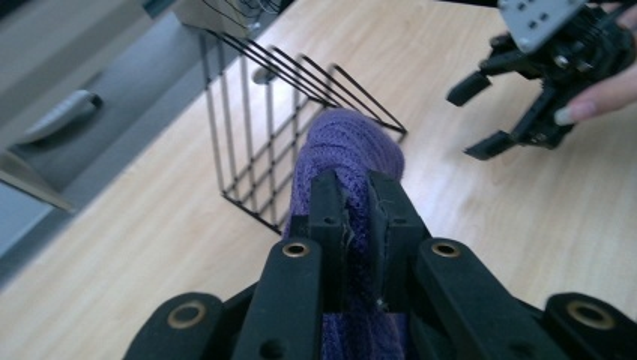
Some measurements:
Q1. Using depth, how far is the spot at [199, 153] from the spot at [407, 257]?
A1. 44.6 centimetres

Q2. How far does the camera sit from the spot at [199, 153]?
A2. 47.4 centimetres

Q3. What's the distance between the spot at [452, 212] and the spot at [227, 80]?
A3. 41.5 centimetres

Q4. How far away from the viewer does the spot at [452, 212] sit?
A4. 33.9 centimetres

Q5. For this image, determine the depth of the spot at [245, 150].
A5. 45.5 centimetres

